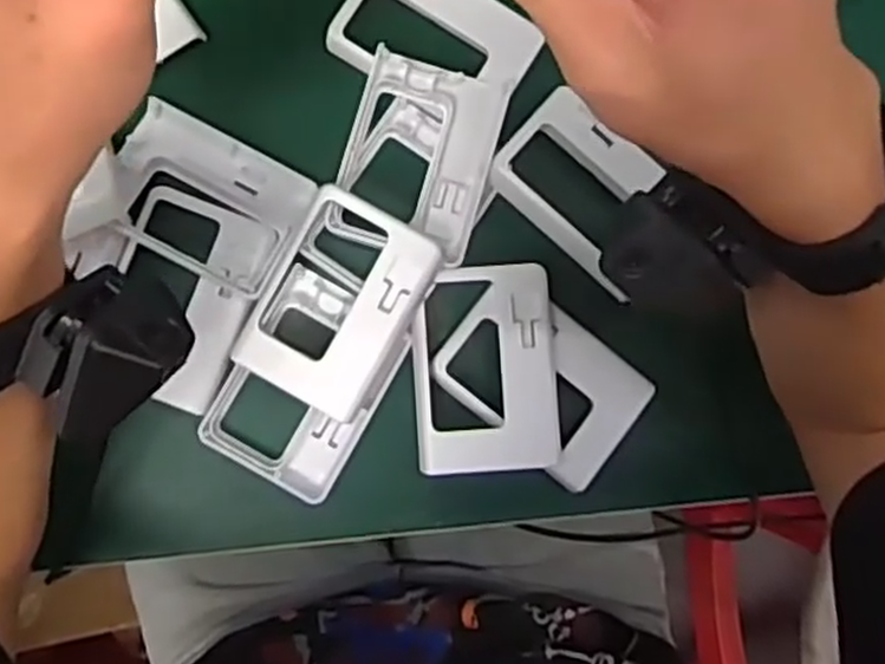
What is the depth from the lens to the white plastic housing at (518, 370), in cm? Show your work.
Opposite edges: (484, 266), (484, 473)
Actual size across the line of sight ≈ 9.6 cm
Size in pixels = 473 − 266 = 207 px
Focal length ≈ 890 px
Depth = focal length × actual size / size in pixels = 890 × 9.6 / 207 = 41.3 cm
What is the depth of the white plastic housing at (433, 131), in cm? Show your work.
Opposite edges: (496, 87), (447, 263)
Actual size across the line of sight ≈ 8.7 cm
Size in pixels = √((496 − 447)² + (263 − 87)²) = 183 px
Depth = focal length × actual size / size in pixels = 890 × 8.7 / 183 = 42.3 cm
